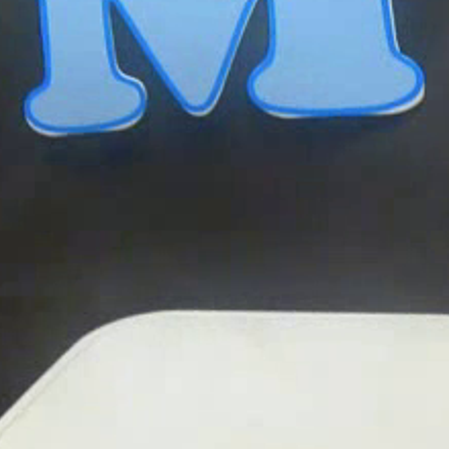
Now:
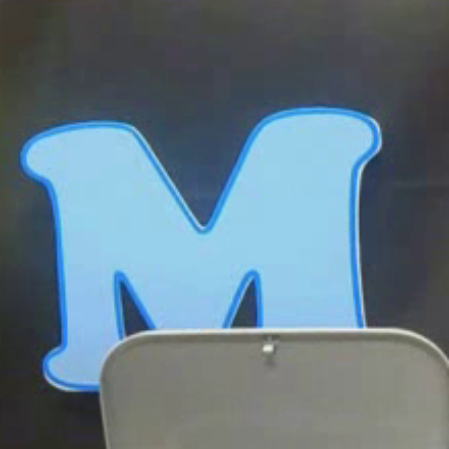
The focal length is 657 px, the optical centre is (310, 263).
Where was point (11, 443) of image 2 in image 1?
[0, 209]
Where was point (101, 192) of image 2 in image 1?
out of view
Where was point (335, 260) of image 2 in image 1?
out of view
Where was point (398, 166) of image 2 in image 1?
out of view
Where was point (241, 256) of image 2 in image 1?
out of view
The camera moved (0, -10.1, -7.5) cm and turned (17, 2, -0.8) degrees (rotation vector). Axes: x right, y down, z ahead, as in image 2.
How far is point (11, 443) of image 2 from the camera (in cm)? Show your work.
Match in image 1: (0, 209)
Lens distortion: too large to triangulate
Depth ≈ 58.4 cm
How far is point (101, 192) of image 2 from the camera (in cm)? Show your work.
Match in image 1: out of view, so can't triangulate
Depth ≈ 58.6 cm
